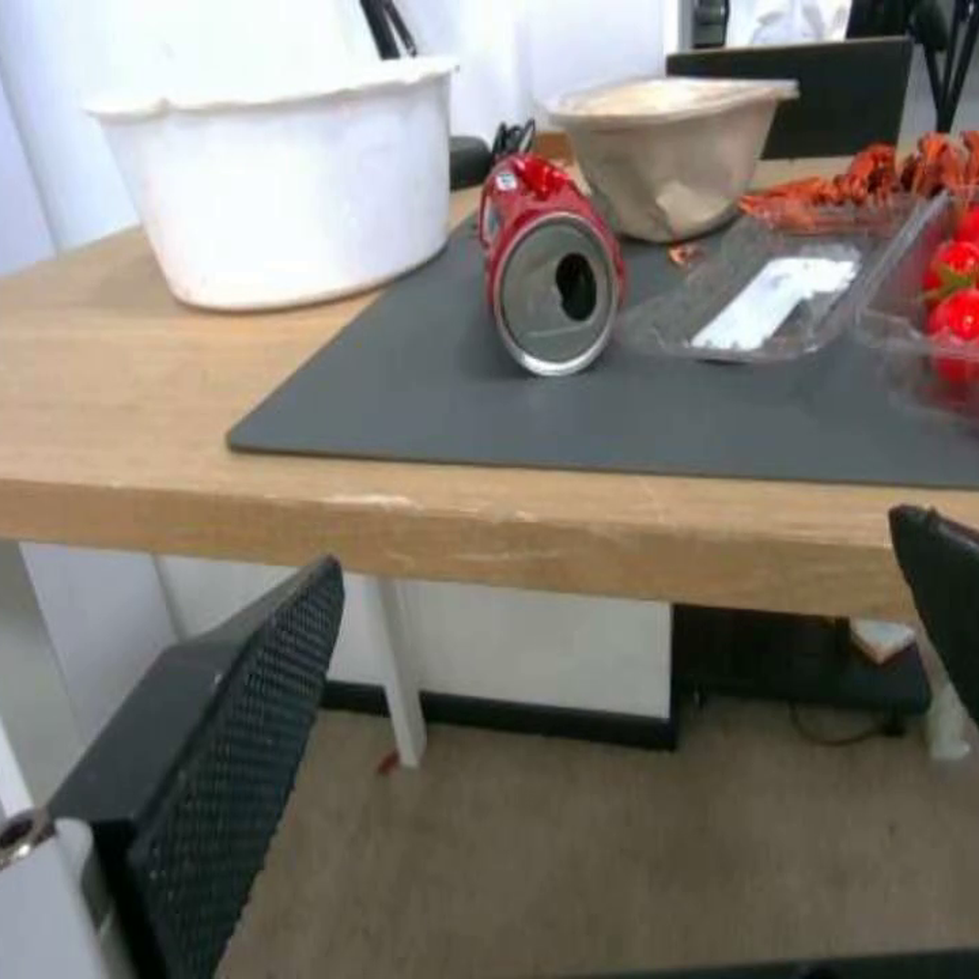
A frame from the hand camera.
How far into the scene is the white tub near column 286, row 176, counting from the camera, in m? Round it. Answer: Close to 0.36 meters.
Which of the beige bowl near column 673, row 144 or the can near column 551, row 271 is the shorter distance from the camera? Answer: the can
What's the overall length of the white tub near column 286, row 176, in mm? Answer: Probably 188 millimeters.
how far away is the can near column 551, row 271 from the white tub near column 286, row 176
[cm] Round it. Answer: I'd say 18 centimeters.
